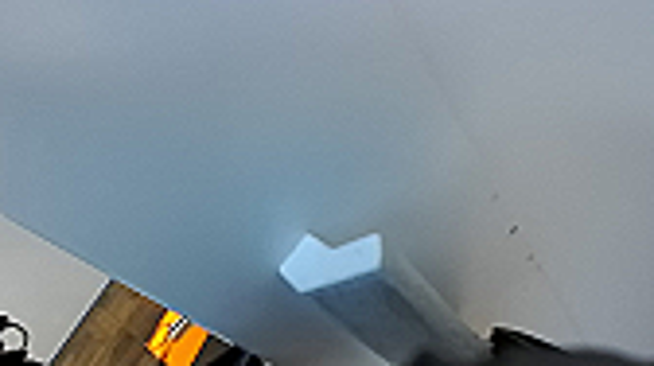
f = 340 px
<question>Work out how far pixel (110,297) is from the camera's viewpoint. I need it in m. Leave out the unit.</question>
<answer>2.969</answer>
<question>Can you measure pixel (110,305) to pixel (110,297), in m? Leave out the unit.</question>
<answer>0.093</answer>
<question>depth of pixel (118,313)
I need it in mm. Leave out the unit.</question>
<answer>2698</answer>
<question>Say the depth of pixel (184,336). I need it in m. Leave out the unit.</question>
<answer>1.981</answer>
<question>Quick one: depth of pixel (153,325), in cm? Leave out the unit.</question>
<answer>227.9</answer>
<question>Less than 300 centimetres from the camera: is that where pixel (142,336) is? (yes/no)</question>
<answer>Yes.</answer>
